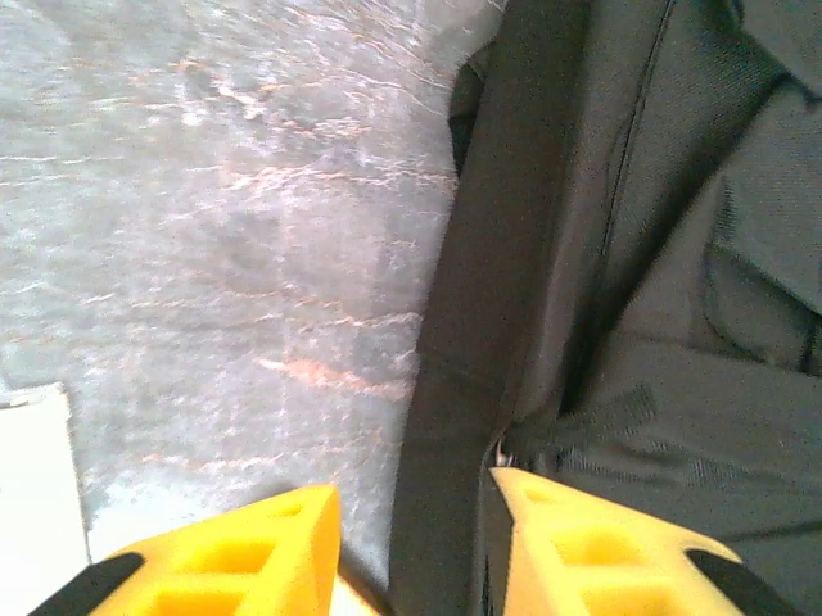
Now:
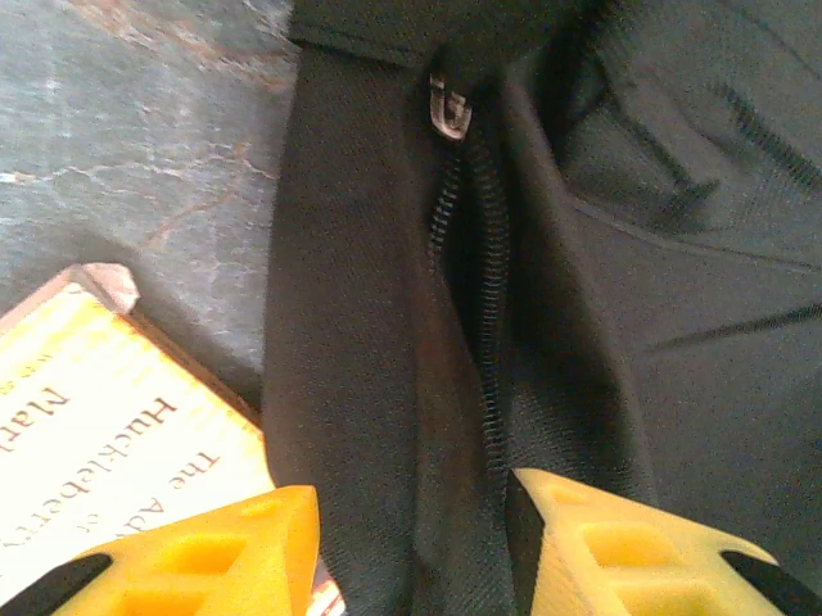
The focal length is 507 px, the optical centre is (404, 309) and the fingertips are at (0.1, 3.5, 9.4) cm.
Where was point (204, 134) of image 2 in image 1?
[356, 426]
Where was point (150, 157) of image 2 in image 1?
[326, 442]
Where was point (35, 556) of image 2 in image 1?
out of view
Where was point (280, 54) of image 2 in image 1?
[401, 377]
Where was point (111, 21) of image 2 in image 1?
[313, 377]
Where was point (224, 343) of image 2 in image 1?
[359, 550]
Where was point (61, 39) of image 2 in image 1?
[289, 389]
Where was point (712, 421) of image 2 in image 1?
out of view
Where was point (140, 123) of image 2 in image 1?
[322, 425]
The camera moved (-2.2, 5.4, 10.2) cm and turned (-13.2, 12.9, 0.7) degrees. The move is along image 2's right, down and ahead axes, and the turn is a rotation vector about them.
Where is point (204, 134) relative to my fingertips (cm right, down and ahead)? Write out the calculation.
In image 1: (356, 426)
Lens distortion: small
With the camera's turn undone = (356, 426) rotated by (13.2, -12.9, -0.7) degrees = (239, 311)
Shift in y = 311 − 134 = 177 px
Pixels from centre = 311 − 309 = 2 px
Depth = (focal length × move down − pixels from centre × move ahead) ÷ shift = (507 × 5.4 − 2 × 10.2) ÷ 177 = (2737.8 − 20.4) ÷ 177 = 2717.4 ÷ 177 = 15.4 cm
Right of the camera = (x − centre x) × depth ÷ focal length = (204 − 404) × 15.4 ÷ 507 = -6.1 cm
Down from the camera = (y − centre y) × depth ÷ focal length = (134 − 309) × 15.4 ÷ 507 = -5.3 cm
Offset = (right, down, depth) − fingertips = (-6.1, -5.3, 15.4) − (0.1, 3.5, 9.4) = (-6.2, -8.8, 6.0) cm
Is that point where the fingertips would close? no
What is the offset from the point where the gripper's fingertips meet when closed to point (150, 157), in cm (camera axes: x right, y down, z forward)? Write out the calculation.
In image 1: (326, 442)
Lens distortion: small
With the camera's turn undone = (326, 442) rotated by (13.2, -12.9, -0.7) degrees = (208, 328)
Shift in y = 328 − 157 = 171 px
Pixels from centre = 328 − 309 = 19 px
Depth = (focal length × move down − pixels from centre × move ahead) ÷ shift = (507 × 5.4 − 19 × 10.2) ÷ 171 = (2737.8 − 193.8) ÷ 171 = 2544 ÷ 171 = 14.9 cm
Right of the camera = (x − centre x) × depth ÷ focal length = (150 − 404) × 14.9 ÷ 507 = -7.5 cm
Down from the camera = (y − centre y) × depth ÷ focal length = (157 − 309) × 14.9 ÷ 507 = -4.5 cm
Offset = (right, down, depth) − fingertips = (-7.5, -4.5, 14.9) − (0.1, 3.5, 9.4) = (-7.6, -8.0, 5.5) cm
Is that point where the fingertips would close? no
